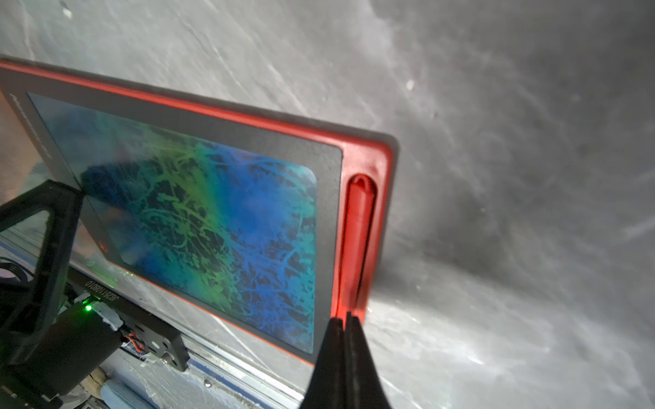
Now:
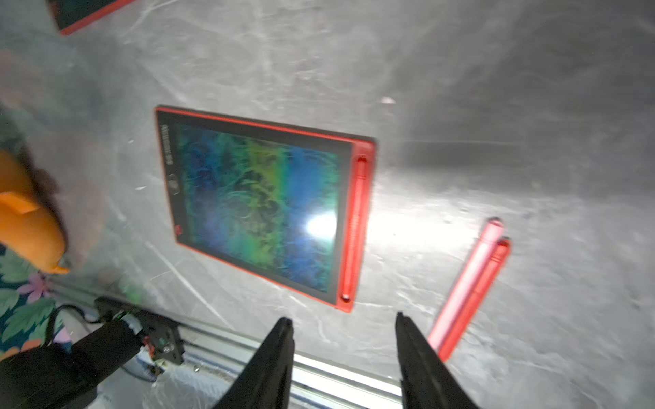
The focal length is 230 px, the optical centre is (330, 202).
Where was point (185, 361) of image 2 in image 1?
[191, 368]
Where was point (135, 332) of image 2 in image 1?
[114, 328]
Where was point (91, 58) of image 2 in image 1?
out of view
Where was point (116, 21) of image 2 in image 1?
out of view
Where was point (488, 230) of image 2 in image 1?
out of view
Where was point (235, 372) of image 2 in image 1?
out of view
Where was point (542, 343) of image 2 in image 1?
out of view
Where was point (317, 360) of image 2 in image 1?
out of view
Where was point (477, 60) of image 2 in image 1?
out of view
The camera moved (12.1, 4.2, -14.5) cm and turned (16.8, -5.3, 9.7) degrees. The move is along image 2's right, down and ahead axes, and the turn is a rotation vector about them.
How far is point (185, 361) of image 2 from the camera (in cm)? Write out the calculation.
In image 1: (191, 368)
Lens distortion: small, but non-square pixels can throw off triangulation
Depth by eye ≈ 35.0 cm
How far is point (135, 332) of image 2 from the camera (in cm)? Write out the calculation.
In image 1: (114, 328)
Lens distortion: small, but non-square pixels can throw off triangulation
Depth by eye ≈ 36.5 cm
